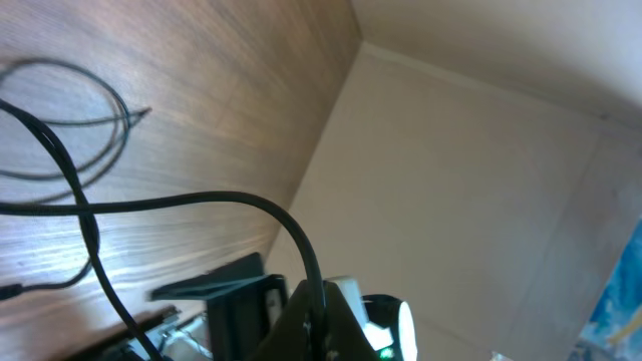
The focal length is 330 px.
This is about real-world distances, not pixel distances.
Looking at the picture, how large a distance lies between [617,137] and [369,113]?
1.851 ft

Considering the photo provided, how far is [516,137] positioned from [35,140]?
87.8 centimetres

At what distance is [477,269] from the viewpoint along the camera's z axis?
0.805 m

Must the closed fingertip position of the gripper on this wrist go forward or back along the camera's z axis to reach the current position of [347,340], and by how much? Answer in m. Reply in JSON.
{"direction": "back", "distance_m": 0.035}

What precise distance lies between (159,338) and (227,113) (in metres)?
0.406

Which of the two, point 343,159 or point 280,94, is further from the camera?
point 343,159

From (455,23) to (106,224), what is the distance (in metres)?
0.683

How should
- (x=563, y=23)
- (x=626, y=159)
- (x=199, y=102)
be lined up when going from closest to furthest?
(x=199, y=102) < (x=563, y=23) < (x=626, y=159)

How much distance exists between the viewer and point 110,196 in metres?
0.382

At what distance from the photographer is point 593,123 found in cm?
73.4

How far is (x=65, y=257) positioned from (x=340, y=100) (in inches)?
28.57

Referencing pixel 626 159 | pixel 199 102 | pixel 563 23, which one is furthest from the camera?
pixel 626 159

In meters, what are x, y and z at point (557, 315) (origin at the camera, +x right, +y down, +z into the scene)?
(0.550, 0.313, 0.752)

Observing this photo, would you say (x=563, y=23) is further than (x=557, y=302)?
No

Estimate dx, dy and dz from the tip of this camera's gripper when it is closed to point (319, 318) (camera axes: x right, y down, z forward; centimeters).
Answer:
(0.0, -0.3, -2.2)

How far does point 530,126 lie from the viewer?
0.770 meters

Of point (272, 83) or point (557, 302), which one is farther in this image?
point (557, 302)

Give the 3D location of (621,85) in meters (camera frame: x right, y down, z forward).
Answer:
(0.546, -0.175, 0.587)

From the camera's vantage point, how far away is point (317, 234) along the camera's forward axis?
3.063 feet

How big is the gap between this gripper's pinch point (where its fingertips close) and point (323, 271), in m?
0.861

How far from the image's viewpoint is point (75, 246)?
368mm

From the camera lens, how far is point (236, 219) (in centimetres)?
69.1

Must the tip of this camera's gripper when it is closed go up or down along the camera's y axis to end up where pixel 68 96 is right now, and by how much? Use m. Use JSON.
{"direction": "up", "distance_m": 0.112}

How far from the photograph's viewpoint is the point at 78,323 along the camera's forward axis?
1.378ft

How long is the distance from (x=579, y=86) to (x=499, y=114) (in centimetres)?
17.0

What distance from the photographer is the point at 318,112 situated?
852 millimetres

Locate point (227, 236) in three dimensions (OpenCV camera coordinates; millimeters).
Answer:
(-200, 116, 688)
